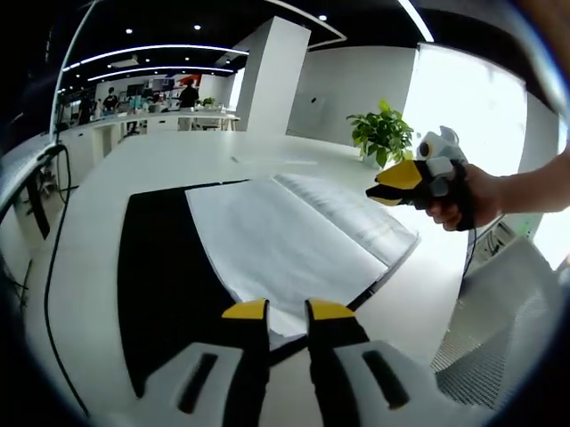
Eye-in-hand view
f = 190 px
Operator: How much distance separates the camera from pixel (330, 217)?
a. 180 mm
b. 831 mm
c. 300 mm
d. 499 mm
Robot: c
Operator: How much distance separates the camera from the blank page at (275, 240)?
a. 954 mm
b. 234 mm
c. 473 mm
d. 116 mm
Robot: b
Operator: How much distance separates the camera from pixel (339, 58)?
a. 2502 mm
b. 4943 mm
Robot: a
